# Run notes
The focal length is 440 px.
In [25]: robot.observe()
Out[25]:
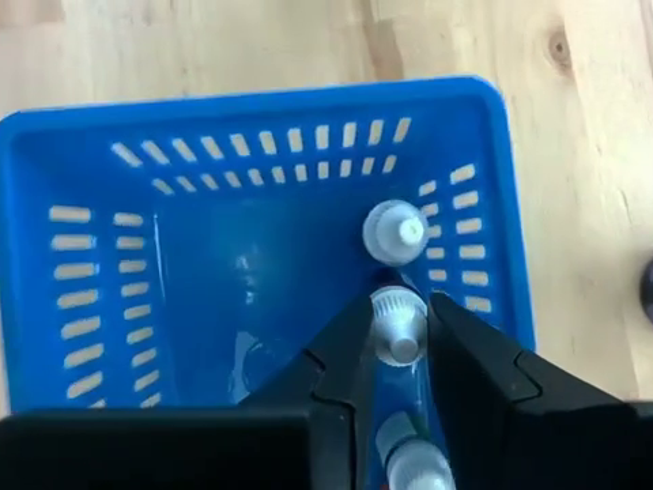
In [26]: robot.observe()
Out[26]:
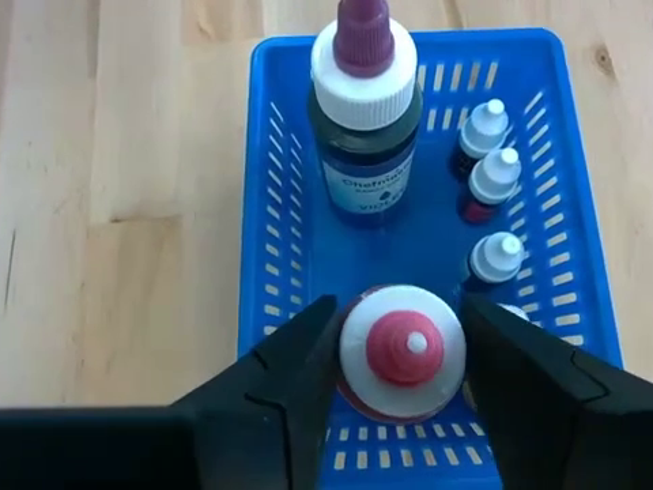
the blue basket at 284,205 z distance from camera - 0.173 m.
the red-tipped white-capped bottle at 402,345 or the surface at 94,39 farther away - The surface at 94,39.
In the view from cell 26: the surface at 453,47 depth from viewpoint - 0.160 m.
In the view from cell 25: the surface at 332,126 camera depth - 0.110 m.
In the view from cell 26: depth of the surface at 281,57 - 0.165 m.
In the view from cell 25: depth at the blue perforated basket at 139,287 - 0.141 m.
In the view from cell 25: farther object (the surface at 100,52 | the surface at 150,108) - The surface at 100,52.
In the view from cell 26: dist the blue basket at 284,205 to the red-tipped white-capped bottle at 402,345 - 0.097 m.
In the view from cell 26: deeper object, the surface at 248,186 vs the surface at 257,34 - The surface at 257,34.
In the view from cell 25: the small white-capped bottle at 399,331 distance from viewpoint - 0.097 m.
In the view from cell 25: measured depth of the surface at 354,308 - 0.096 m.
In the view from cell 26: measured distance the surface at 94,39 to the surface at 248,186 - 0.162 m.
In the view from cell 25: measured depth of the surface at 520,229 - 0.099 m.
